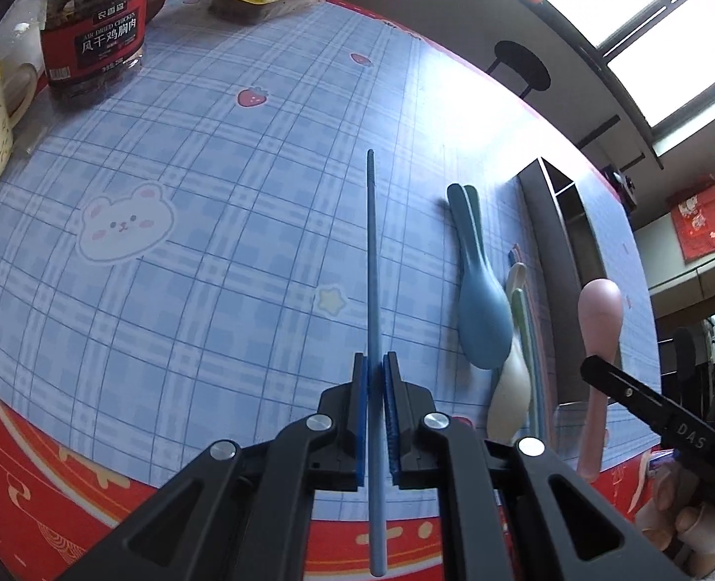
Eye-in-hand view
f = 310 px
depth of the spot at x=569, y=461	211 mm
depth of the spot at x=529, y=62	732 mm
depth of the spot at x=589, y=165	521 mm
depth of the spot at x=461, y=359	198 mm
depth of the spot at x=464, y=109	325 mm
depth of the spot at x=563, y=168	415 mm
